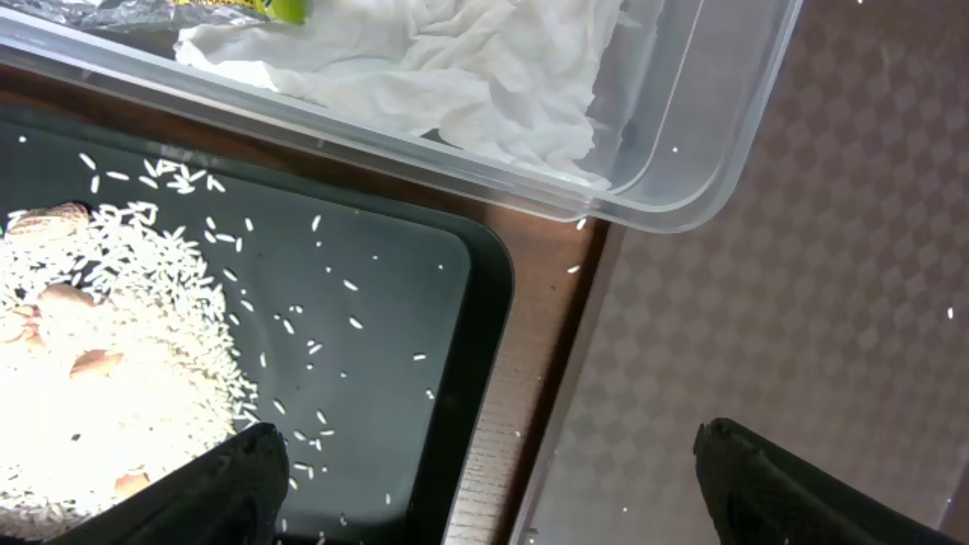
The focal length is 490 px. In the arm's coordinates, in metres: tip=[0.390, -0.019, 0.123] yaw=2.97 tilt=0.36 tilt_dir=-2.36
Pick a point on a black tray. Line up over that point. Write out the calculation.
Black tray: at (426, 262)
Spot straight below the gripper: (424, 301)
Gap right in the image: about 0.001 m
Gap up in the image: about 0.017 m
Image right, in the arm's axes = (cos(yaw), sin(yaw)) = (cos(2.97), sin(2.97)) = (-0.985, 0.171)
Image up, in the arm's axes = (-sin(yaw), cos(yaw)) = (-0.171, -0.985)
Move = gap right * image right + gap up * image up = 0.001 * (-0.985, 0.171) + 0.017 * (-0.171, -0.985) = (-0.004, -0.017) m
New position = tip + move = (0.390, -0.019) + (-0.004, -0.017) = (0.386, -0.036) m
Distance to move = sqrt((-0.004)^2 + (-0.017)^2) = 0.017 m
Lined up to begin with (within 0.02 m)? 0.017 < 0.02, so yes
